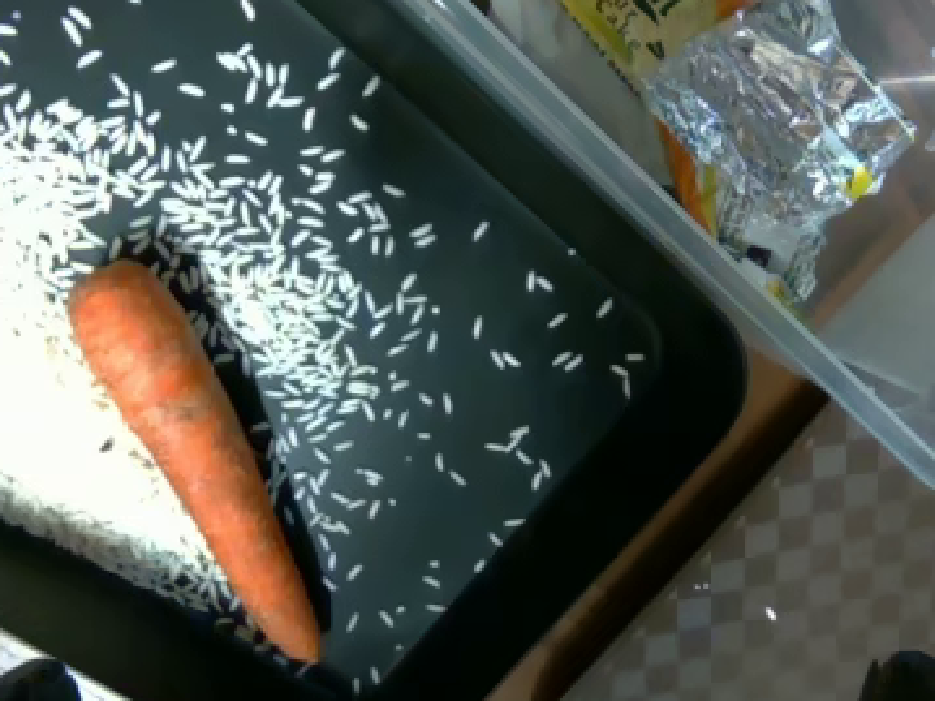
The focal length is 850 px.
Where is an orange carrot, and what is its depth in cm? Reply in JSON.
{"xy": [134, 334], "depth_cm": 21.8}
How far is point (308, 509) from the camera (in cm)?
26.8
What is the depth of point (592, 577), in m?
0.26
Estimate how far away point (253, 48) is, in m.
0.23
